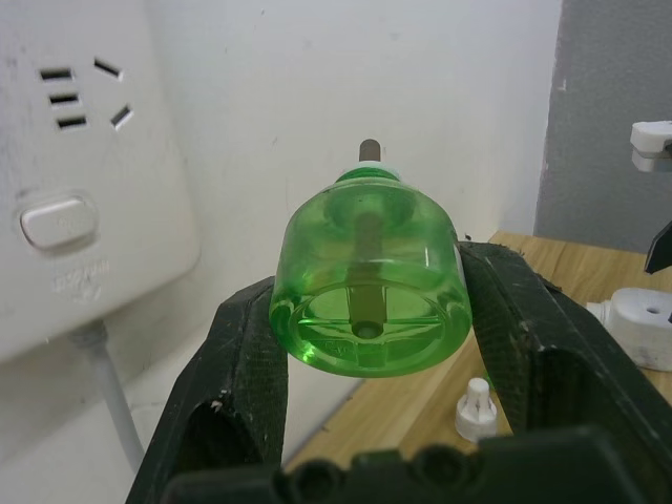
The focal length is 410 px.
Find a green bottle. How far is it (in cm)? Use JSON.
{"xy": [370, 301], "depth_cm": 8.3}
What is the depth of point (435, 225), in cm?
9.1
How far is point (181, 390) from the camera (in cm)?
6.6
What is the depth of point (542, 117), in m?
0.69
